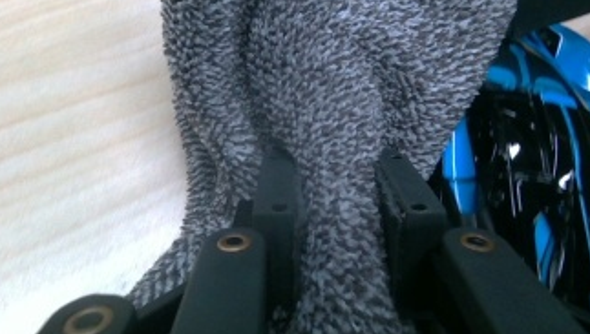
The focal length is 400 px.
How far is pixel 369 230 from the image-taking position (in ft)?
0.254

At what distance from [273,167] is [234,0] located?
0.119ft

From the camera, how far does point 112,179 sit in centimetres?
11.6

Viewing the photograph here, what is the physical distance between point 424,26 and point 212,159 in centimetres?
5.9

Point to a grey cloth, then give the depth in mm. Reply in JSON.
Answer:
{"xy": [337, 73], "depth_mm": 85}

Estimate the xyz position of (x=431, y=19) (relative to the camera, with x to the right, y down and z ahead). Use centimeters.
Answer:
(3.2, -3.5, 9.1)

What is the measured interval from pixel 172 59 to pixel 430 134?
0.201ft

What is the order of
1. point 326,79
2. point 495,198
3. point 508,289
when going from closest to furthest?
point 508,289
point 326,79
point 495,198

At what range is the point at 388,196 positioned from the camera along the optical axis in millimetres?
77

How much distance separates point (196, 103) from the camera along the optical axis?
0.088 meters

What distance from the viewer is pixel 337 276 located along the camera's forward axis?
7.2 cm

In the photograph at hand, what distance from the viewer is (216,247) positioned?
6.6cm

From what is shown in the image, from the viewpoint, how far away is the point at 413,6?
0.091 meters

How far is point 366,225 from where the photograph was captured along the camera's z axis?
0.078 meters

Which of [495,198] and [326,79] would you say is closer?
[326,79]

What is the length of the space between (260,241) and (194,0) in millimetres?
53

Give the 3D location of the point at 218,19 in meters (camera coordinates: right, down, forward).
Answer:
(-0.016, -0.031, 0.083)

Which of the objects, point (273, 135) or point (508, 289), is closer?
point (508, 289)
